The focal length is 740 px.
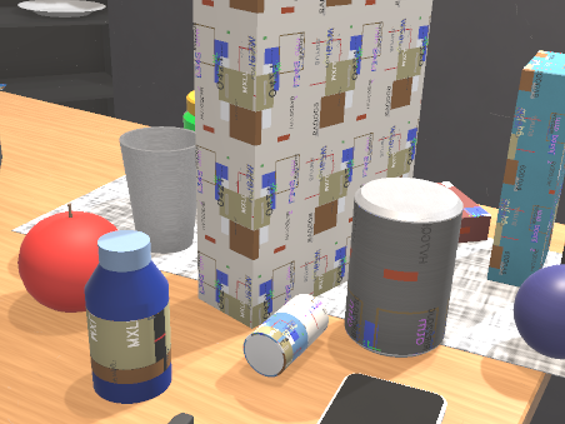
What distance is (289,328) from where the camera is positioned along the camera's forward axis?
49.0 cm

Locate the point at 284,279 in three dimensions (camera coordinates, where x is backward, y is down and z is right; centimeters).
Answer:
(-55.3, 5.0, 0.2)

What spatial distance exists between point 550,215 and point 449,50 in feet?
1.679

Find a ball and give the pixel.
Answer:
(563, 312)

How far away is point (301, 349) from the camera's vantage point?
497mm

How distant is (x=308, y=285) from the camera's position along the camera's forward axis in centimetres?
57.7

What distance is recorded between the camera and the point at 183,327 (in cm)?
54.6

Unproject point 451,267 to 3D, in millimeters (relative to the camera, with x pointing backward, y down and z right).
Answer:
(-500, 37, 116)

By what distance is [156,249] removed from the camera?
25.62 inches

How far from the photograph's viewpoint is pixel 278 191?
1.700ft

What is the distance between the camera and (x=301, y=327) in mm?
498

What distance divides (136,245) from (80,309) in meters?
0.128

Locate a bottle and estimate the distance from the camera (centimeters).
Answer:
[128, 320], 44.0 centimeters

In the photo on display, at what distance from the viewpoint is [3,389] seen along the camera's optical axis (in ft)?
1.554
